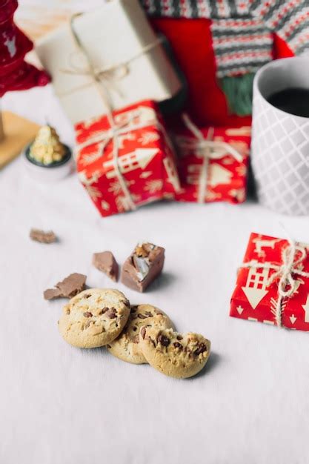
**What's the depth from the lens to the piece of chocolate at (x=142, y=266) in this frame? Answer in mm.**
I'd estimate 655mm.

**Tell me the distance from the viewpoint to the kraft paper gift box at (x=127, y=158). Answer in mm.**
The kraft paper gift box at (x=127, y=158) sits about 693mm away.

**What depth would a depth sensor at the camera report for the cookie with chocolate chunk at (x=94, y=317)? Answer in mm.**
Roughly 622mm.

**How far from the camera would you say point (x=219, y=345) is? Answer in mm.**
It's roughly 641mm from the lens.

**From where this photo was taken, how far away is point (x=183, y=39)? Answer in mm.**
739mm from the camera.

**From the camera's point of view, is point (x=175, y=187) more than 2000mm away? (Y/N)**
N

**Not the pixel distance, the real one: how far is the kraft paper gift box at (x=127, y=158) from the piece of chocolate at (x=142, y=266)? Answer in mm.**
Straight line: 93mm.

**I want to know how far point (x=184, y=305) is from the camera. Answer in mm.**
Somewhere near 665mm.

